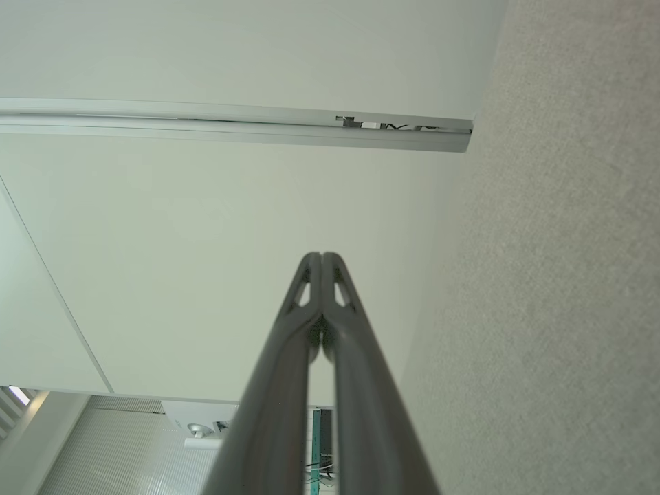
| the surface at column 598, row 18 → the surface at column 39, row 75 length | 33.0 in. |
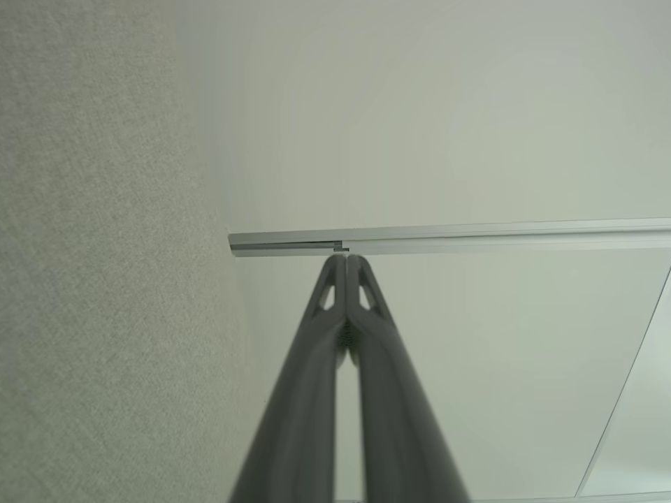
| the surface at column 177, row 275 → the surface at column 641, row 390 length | 44.1 in. |
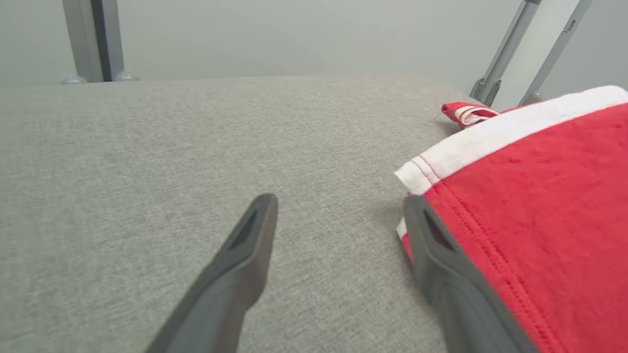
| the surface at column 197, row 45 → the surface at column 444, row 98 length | 16.4 in. |
